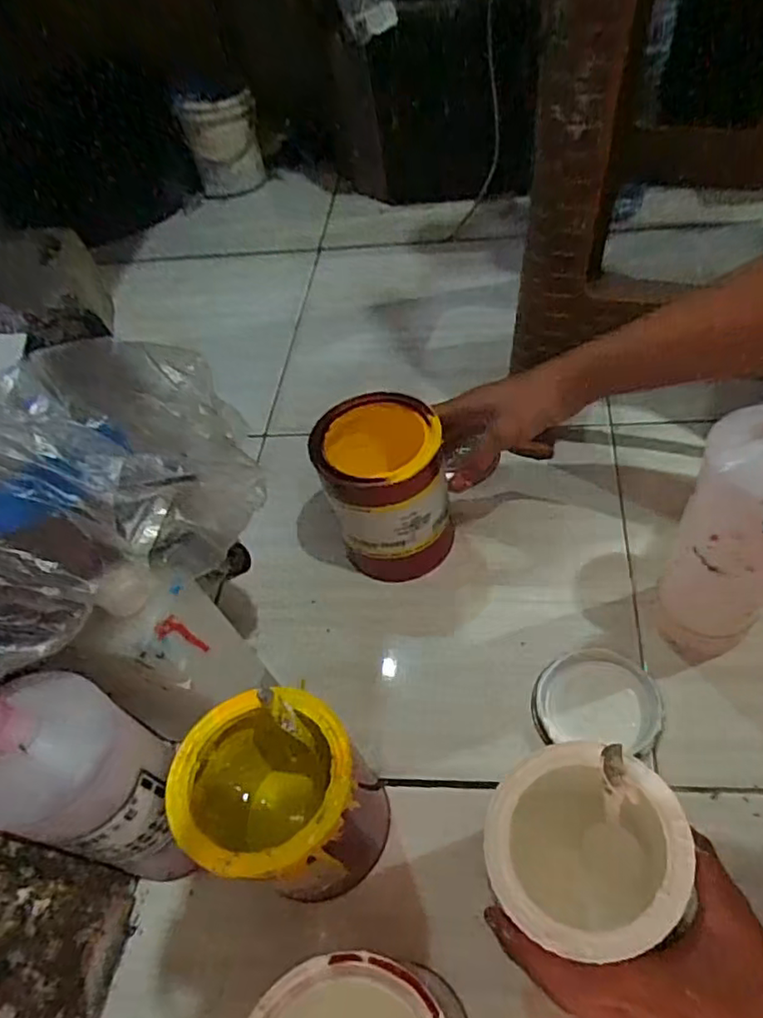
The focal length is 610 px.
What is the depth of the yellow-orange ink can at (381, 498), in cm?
55.6
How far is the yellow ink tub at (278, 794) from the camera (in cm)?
42.1
